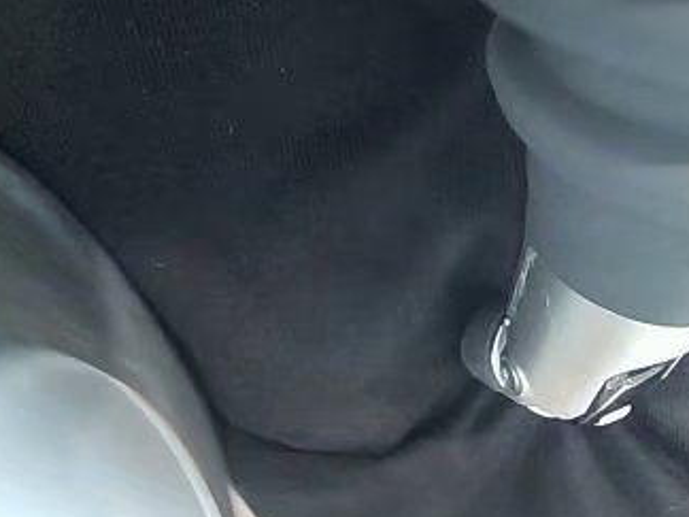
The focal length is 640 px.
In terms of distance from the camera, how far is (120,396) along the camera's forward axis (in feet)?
0.340

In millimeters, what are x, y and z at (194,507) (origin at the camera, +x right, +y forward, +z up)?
(-23, 104, -39)

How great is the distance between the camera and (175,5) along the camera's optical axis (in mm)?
83

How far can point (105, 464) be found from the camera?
9.7cm

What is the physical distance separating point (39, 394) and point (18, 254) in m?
0.023

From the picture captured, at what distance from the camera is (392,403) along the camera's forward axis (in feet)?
0.348

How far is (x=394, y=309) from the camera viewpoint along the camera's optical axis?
0.322 feet

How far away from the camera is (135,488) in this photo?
9.9 cm

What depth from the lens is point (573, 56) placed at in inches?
2.46

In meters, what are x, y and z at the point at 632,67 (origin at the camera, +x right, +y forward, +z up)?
(0.025, 0.055, 0.017)

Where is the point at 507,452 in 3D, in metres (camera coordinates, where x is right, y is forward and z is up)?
(0.028, 0.109, -0.033)

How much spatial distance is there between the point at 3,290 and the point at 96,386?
0.066ft

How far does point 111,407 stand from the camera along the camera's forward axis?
0.335 feet

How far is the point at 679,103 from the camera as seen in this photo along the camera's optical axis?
5.9cm
